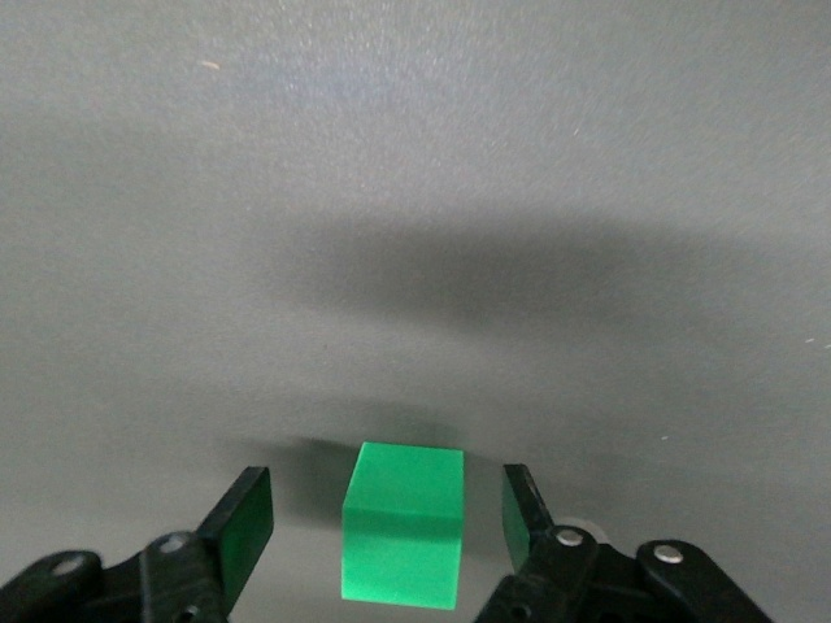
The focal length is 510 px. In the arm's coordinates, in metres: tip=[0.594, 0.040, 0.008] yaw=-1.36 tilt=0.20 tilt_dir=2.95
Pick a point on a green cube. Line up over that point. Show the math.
Green cube: pixel (405, 496)
Spot straight below the gripper: (387, 507)
Offset right in the image ≈ 0.008 m
Offset up in the image ≈ 0.013 m
Image right, in the arm's axes = (cos(yaw), sin(yaw)) = (cos(-1.36), sin(-1.36)) = (0.209, -0.978)
Image up, in the arm's axes = (-sin(yaw), cos(yaw)) = (0.978, 0.209)
Move = offset right × image right + offset up × image up = 0.008 × (0.209, -0.978) + 0.013 × (0.978, 0.209) = (0.014, -0.005) m
New position = tip + move = (0.594, 0.040) + (0.014, -0.005) = (0.608, 0.035) m
Distance to move = √(0.014² + (-0.005)²) = 0.015 m
Lined up already (within 0.02 m)? 0.015 < 0.02, so yes
